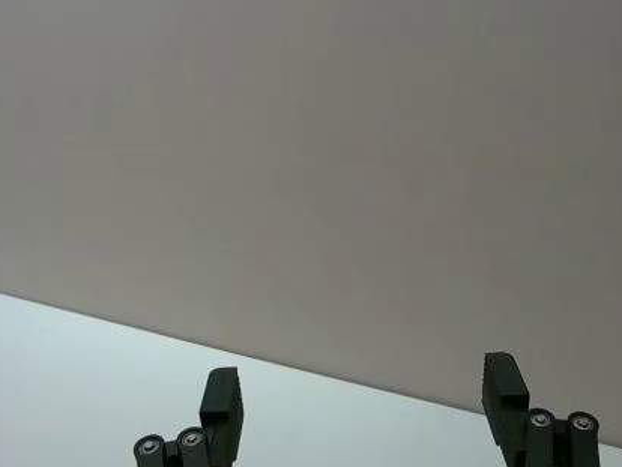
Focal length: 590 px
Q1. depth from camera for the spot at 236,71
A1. About 44.8 cm.

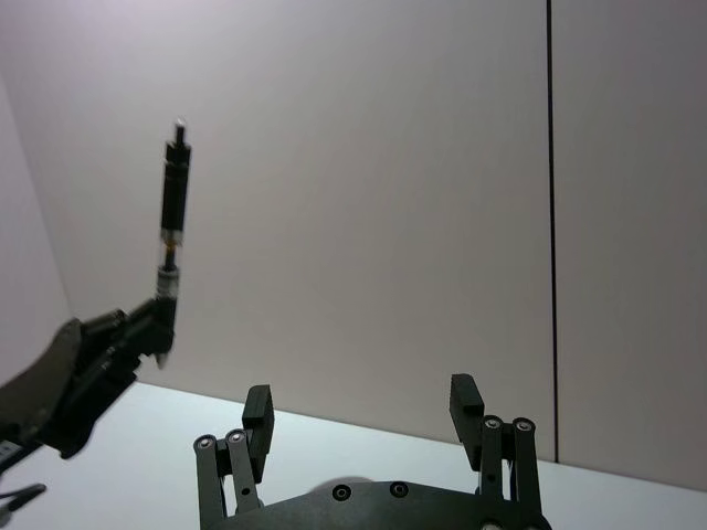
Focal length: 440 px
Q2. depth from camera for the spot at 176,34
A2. About 61.4 cm.

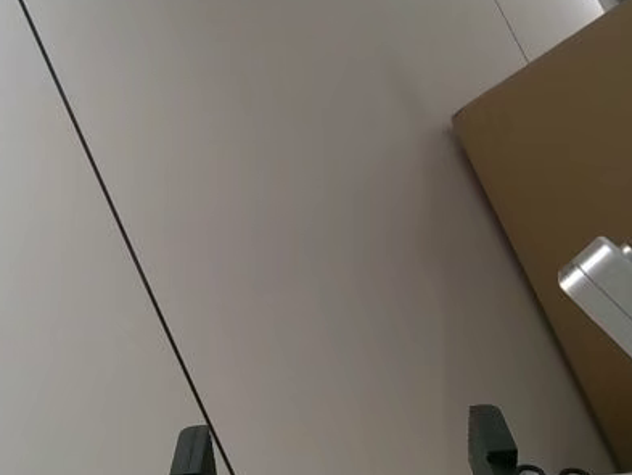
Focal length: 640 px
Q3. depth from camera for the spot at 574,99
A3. About 80.4 cm.

